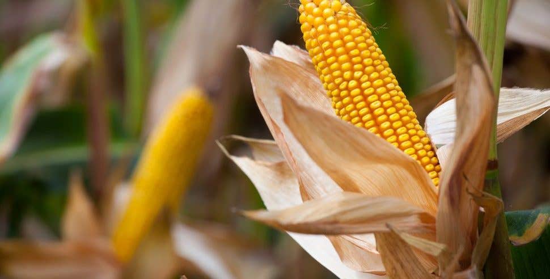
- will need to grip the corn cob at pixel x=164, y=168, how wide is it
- 5.5 cm
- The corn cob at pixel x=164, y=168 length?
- 18.8 cm
